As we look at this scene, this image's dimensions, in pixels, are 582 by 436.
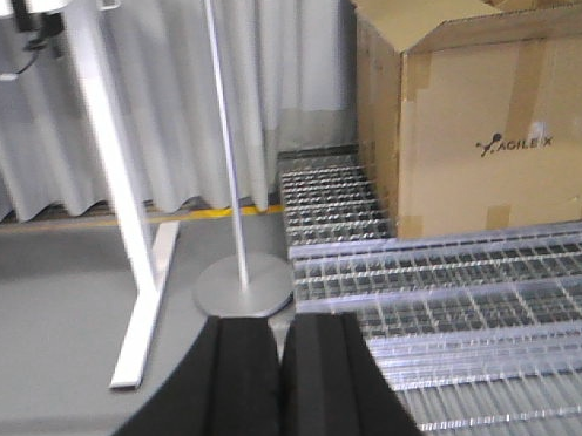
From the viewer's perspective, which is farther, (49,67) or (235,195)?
(49,67)

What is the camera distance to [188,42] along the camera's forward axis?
1.64 metres

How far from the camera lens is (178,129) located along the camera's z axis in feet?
5.89

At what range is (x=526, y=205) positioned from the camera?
1306mm

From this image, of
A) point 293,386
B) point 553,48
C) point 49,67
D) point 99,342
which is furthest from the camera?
point 49,67

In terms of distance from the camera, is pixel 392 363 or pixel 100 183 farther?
pixel 100 183

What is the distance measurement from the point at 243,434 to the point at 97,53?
4.064ft

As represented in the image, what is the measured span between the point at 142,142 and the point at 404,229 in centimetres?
87.8

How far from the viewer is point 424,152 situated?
1.22 meters

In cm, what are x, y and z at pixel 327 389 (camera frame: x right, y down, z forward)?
(0.6, 2.9, 9.7)

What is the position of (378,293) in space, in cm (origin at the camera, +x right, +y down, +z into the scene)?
(18.8, 16.3, 125.8)

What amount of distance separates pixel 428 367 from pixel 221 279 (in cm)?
62.0

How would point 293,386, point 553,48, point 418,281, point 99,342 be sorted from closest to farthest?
1. point 293,386
2. point 553,48
3. point 418,281
4. point 99,342

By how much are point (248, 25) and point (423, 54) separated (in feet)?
2.09

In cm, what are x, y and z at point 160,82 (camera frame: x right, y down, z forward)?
(-38.9, -40.4, 171.6)

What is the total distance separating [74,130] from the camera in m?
1.77

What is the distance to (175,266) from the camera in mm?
1671

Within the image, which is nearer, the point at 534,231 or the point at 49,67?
the point at 534,231

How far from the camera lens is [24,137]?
1757 mm

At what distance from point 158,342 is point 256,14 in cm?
94.0

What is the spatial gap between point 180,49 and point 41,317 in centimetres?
82.9

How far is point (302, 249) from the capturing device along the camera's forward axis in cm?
134.0

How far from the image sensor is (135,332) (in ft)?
4.57
